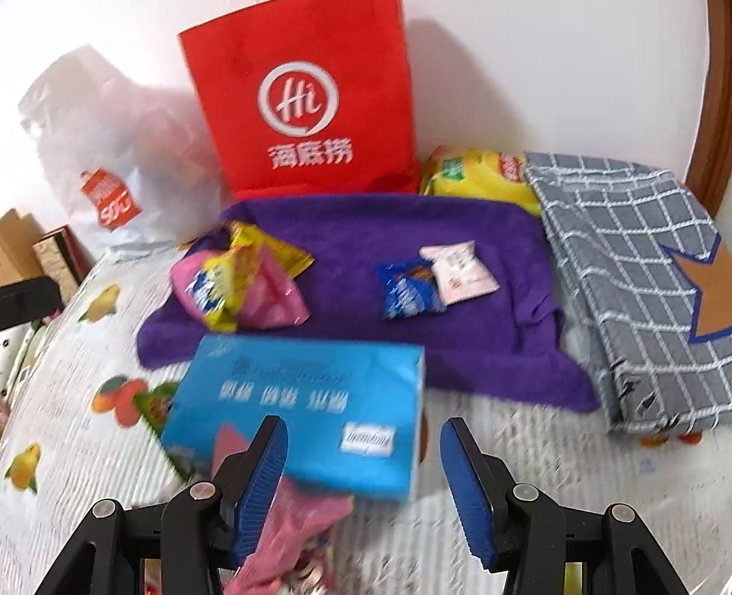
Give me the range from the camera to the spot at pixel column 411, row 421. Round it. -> 7 inches
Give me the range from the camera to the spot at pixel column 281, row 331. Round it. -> 11 inches
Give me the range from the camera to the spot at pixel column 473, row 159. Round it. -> 15 inches
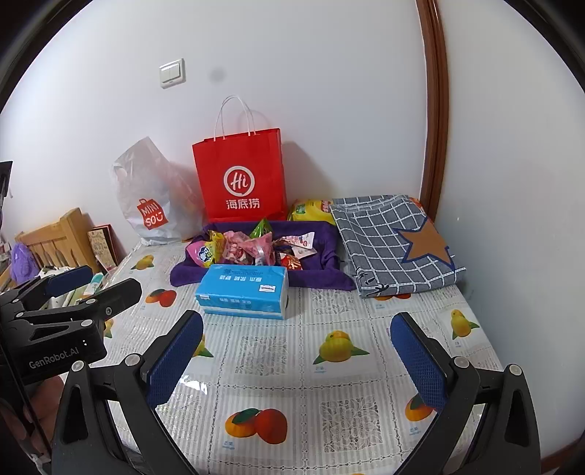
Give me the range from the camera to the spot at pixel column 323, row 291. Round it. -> 17 inches
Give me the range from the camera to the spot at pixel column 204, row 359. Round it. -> 12 inches
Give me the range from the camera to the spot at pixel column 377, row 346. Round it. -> 12 inches
